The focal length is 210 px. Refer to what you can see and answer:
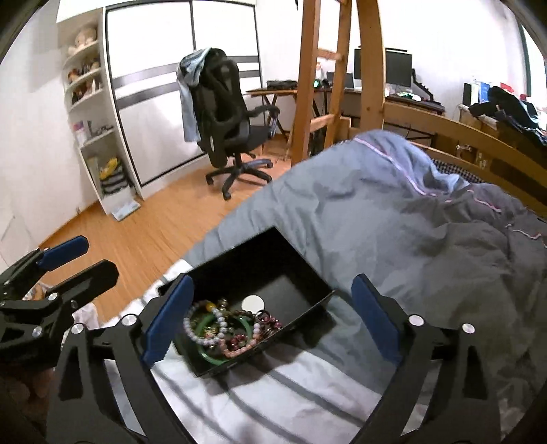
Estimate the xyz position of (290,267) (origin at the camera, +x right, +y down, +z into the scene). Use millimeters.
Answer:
(24, 66, 294)

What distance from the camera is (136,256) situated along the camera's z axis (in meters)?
1.154

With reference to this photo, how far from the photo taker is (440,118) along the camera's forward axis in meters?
0.542

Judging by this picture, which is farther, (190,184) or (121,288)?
(190,184)

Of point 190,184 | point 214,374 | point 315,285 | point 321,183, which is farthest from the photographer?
point 190,184

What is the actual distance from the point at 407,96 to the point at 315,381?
1.809m

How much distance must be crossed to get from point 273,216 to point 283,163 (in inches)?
67.44

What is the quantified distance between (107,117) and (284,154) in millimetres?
1861

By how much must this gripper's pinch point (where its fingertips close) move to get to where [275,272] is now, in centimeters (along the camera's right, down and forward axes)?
(0.2, 3.8, 17.4)

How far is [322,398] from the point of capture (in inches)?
6.35

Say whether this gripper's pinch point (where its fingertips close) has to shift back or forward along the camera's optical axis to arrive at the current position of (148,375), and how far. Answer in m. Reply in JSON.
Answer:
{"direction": "back", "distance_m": 0.088}

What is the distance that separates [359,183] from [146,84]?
6.435 feet

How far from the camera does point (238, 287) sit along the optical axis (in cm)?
28.6

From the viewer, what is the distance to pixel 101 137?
1.379 metres

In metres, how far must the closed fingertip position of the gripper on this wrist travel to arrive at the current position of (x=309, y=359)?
0.147

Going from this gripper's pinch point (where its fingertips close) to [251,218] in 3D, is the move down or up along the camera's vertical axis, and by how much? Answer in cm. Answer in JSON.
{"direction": "up", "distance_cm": 4.2}

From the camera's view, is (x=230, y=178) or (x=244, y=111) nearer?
(x=244, y=111)

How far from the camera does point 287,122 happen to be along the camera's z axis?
233.4 centimetres

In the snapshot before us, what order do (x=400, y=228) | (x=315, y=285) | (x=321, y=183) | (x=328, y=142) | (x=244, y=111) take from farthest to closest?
(x=244, y=111)
(x=328, y=142)
(x=321, y=183)
(x=400, y=228)
(x=315, y=285)

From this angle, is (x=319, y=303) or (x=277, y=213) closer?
(x=319, y=303)

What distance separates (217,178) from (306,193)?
1.615 metres

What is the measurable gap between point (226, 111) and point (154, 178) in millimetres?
1046

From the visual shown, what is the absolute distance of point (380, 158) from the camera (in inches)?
18.57

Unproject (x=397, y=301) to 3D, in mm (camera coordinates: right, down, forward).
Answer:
(160, 103, 225)

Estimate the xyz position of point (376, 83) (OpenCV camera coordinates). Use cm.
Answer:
(40.4, -54.3, 63.0)

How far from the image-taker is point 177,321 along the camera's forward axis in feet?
0.267

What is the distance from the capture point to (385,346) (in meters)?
0.069
